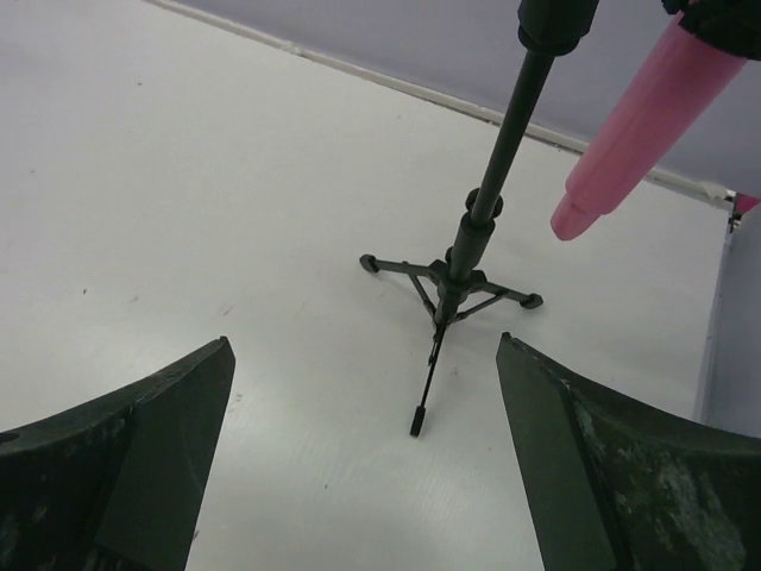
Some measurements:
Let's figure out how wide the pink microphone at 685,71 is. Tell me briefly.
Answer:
Probably around 3.0 centimetres.
